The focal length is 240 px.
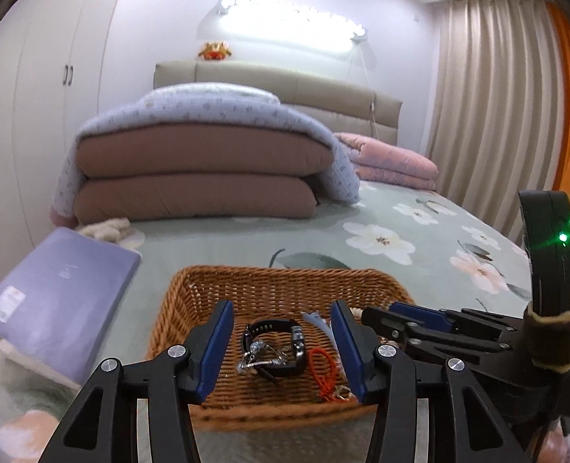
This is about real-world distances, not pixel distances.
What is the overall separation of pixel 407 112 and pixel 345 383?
2.321 metres

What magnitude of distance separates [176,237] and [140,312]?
0.210 m

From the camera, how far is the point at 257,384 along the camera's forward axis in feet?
0.654

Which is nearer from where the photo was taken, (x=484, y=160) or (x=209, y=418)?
(x=209, y=418)

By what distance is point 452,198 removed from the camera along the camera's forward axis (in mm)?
1656

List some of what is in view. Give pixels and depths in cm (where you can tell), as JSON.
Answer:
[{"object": "black watch", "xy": [273, 327], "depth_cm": 23.4}, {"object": "purple flat box", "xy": [55, 298]}, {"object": "red cord", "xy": [322, 369]}, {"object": "brown wicker basket", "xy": [273, 283], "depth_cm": 28.6}, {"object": "silver chain", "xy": [259, 355]}, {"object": "pink quilt", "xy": [390, 161], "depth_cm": 117.6}]

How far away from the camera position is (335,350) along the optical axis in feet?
0.790

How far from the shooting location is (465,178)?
151.5cm

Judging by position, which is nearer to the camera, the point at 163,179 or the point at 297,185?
the point at 163,179

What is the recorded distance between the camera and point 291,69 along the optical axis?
4.495ft

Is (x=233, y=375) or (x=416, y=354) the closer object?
(x=416, y=354)

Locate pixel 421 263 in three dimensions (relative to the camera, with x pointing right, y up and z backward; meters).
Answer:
(0.309, -0.070, -0.480)

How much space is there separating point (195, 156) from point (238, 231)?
187mm

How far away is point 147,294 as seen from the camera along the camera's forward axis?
0.293m

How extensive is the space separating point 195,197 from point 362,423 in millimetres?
496

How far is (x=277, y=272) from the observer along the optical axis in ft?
0.945

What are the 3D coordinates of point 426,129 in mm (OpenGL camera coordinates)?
(1388, 1023, -1922)

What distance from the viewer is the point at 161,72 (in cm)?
114.1
